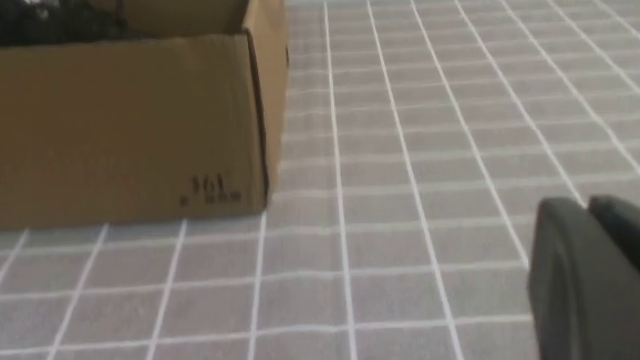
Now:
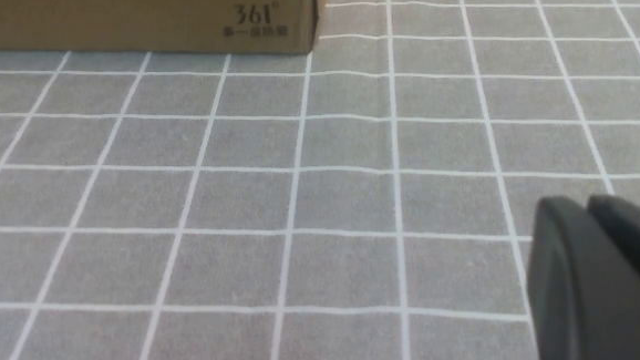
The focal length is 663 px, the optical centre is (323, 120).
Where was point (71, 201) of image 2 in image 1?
out of view
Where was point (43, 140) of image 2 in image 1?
[0, 322]
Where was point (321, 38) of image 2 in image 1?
[274, 197]
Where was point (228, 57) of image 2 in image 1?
[184, 222]
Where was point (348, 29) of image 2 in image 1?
[299, 188]
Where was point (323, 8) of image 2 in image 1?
[275, 170]
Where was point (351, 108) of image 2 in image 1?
[303, 268]
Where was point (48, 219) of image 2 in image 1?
out of view
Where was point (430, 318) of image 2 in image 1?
out of view
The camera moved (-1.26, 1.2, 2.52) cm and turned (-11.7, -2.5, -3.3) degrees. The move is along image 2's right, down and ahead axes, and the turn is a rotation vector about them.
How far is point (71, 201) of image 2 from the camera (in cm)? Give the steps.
Match in image 1: out of view, so can't triangulate
Depth by eye ≈ 31.2 cm
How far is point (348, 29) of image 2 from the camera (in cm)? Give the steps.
Match in image 1: (299, 188)
Lens distortion: small
Corrected for the turn = (299, 188) rotated by (11.7, 2.5, 3.3) degrees = (328, 52)
Disparity in y = 52 - 29 = 23 px
Pixels from centre = 52 - 120 = -68 px
Depth = (focal length × move down - pixels from centre × move ahead) / disparity = (663 × 1.2 - (-68) × 2.52) / 23 = (795.6 - (-171.36)) / 23 = 966.96 / 23 = 42.0 cm
